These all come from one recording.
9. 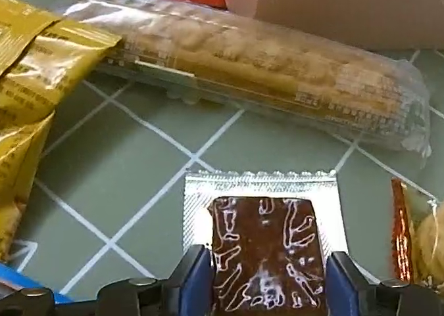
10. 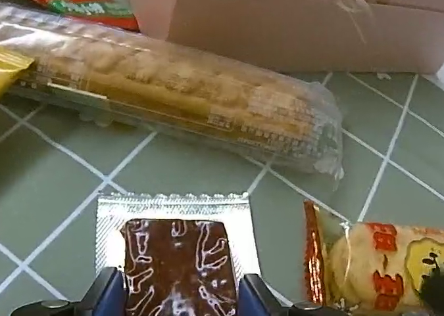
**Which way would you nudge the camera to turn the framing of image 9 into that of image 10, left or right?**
right

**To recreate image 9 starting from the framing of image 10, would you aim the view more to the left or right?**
left

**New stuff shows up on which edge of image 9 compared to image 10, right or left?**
left

